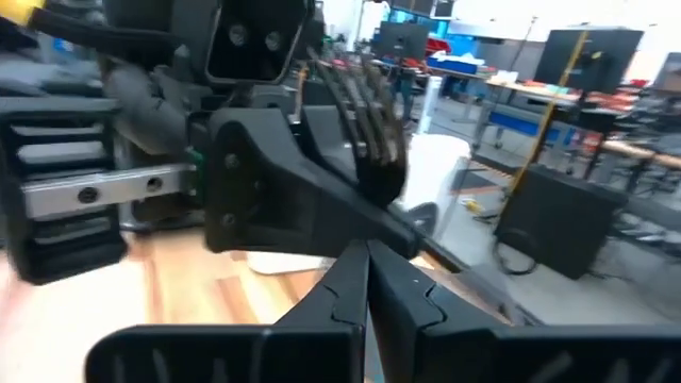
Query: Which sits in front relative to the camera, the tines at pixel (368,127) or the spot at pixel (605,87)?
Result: The tines at pixel (368,127)
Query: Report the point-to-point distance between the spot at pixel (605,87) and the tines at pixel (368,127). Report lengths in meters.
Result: 2.880 m
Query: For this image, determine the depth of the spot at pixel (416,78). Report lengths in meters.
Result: 4.519 m
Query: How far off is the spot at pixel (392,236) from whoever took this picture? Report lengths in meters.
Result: 0.115 m
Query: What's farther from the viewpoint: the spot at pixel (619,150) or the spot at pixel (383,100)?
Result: The spot at pixel (619,150)
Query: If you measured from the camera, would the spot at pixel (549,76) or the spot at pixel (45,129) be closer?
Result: The spot at pixel (45,129)
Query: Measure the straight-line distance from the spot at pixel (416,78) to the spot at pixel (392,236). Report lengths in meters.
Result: 4.770 m
